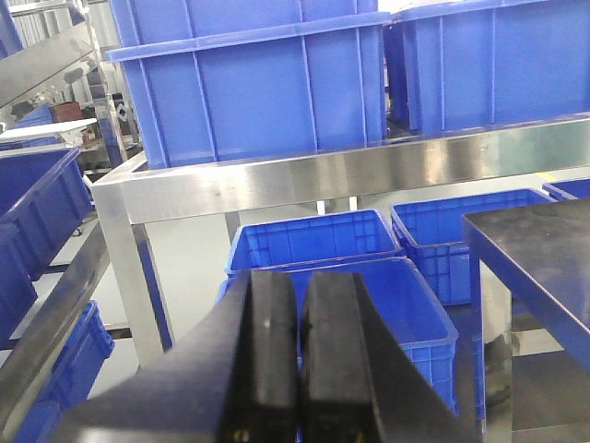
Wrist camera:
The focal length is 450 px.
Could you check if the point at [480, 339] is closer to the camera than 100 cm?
Yep.

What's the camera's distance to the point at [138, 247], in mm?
586 mm.

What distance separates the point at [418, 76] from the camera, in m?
0.588 m.

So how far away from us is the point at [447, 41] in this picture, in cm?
57.4 cm.

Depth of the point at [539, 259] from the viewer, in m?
0.443 m.

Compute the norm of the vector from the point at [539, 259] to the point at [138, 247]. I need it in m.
0.457 m.

